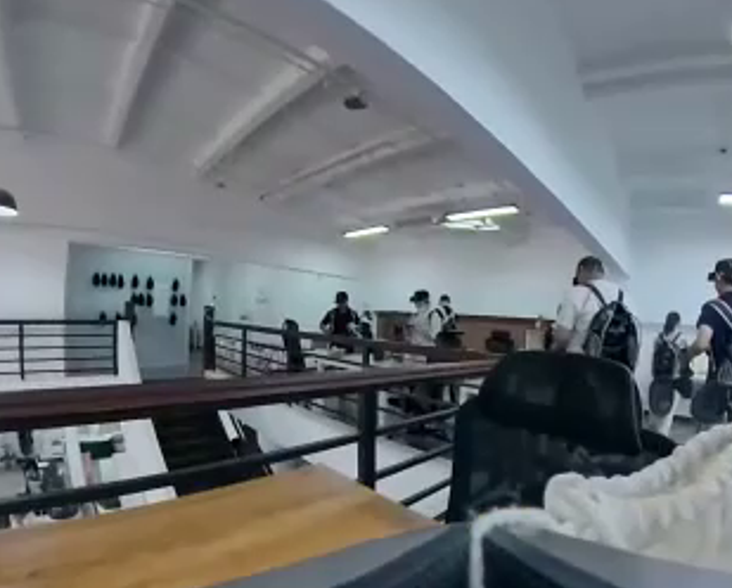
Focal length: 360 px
The range from the camera to the chair at (536, 423) is 2.1 ft.
Between the spot at pixel (344, 529) and the spot at pixel (695, 302), the greater distance from the camera belongs to the spot at pixel (695, 302).
Of the spot at pixel (167, 553) and the spot at pixel (685, 114), the camera is closer to the spot at pixel (167, 553).
A straight line from the chair at (536, 423) to the spot at pixel (709, 250) would be 17.2 ft long.
From the viewpoint of this photo, the spot at pixel (688, 114) is 8.1 ft away.
The direct distance between the spot at pixel (695, 302) and the spot at pixel (688, 114) works out to 8.7 ft.
The scene depth at the spot at pixel (709, 250) is 11.4 ft.
